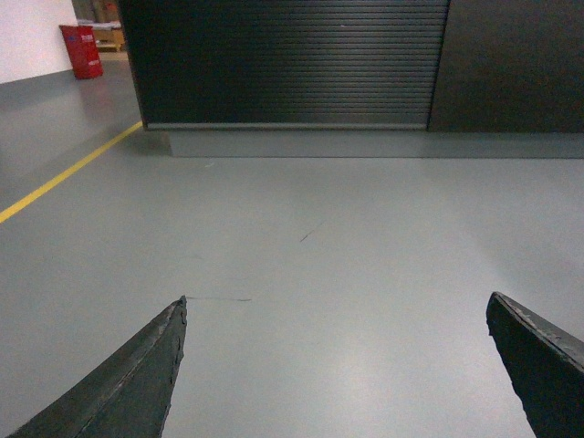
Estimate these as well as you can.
1. Which object has the greater depth, the ribbed checkout @ column 287, row 64 or point column 155, row 349?
ribbed checkout @ column 287, row 64
2. How do point column 526, row 323 and point column 153, row 111 compare, which is closer to the camera?
point column 526, row 323
3. Which of these two is further from the camera: point column 468, row 15, point column 161, row 351?
point column 468, row 15
4. Taking 150 centimetres as the threshold, is point column 205, row 305 beyond it from the camera?
No
5. Could you estimate how far point column 392, row 112 is from the camera in cm?
164.4
